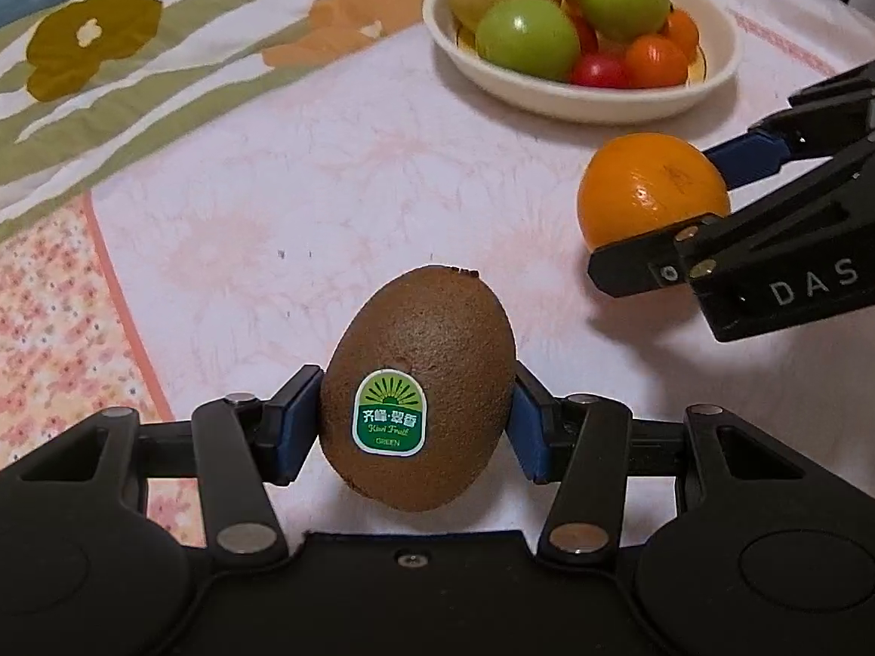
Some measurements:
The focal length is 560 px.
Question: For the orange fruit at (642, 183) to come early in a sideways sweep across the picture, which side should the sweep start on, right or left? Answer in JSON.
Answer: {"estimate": "right"}

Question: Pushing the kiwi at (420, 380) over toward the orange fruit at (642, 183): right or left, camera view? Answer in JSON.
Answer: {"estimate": "right"}

